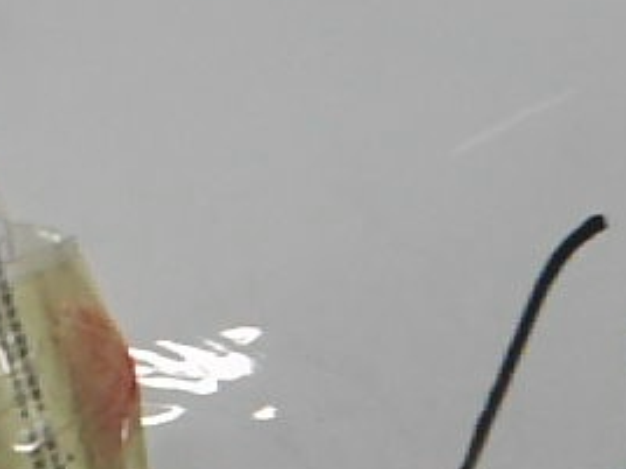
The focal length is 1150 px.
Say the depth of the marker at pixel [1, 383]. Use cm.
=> 14.9cm
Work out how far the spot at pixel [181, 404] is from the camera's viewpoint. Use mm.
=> 175mm
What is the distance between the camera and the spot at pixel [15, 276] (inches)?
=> 5.9in
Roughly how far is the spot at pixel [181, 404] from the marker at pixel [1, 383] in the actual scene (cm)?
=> 3.3cm
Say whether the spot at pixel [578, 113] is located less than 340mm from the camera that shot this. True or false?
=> true
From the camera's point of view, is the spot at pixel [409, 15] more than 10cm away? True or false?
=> true
